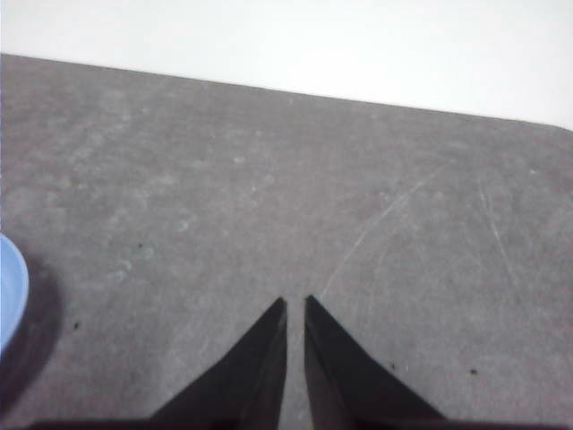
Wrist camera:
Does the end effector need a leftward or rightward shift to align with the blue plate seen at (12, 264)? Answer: left
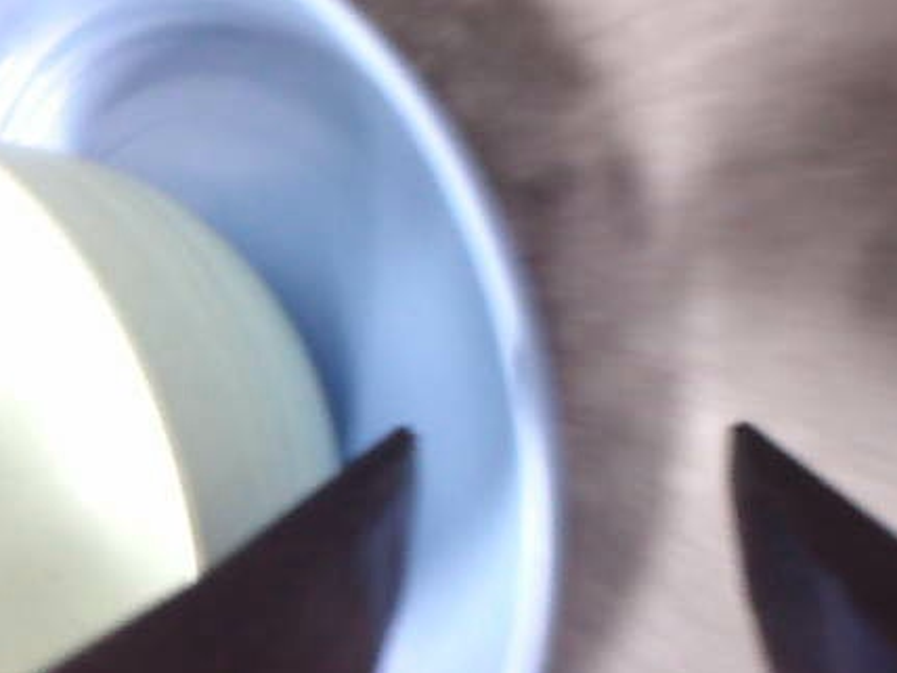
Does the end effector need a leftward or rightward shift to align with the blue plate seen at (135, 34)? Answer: left
